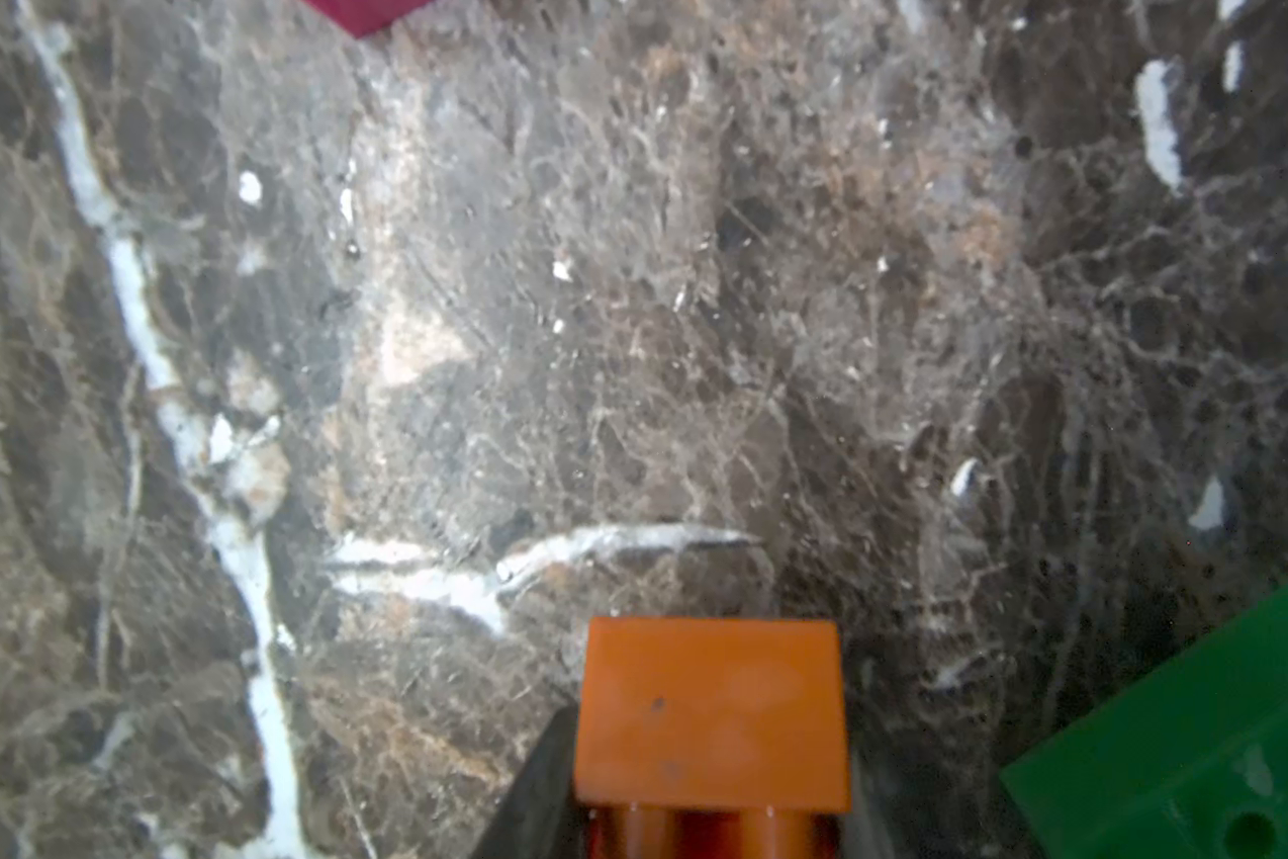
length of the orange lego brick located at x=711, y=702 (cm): 3
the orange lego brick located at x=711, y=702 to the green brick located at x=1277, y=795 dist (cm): 8
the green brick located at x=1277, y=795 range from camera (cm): 9
